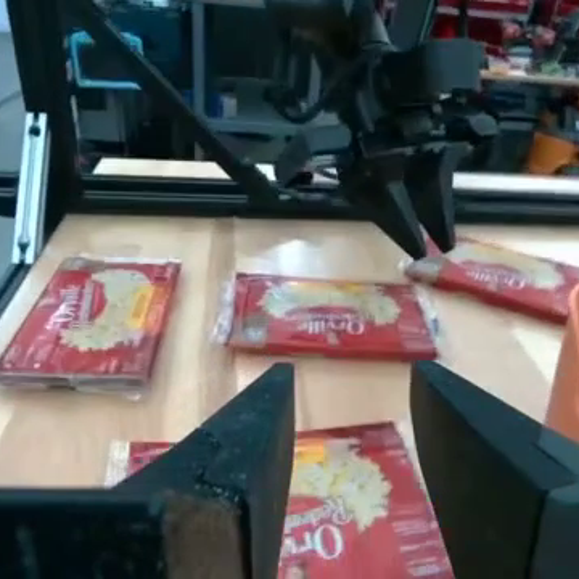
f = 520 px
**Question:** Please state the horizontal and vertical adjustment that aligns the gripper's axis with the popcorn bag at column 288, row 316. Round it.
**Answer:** left by 2 centimetres, down by 11 centimetres

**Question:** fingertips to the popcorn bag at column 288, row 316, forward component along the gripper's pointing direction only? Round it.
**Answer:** 28 centimetres

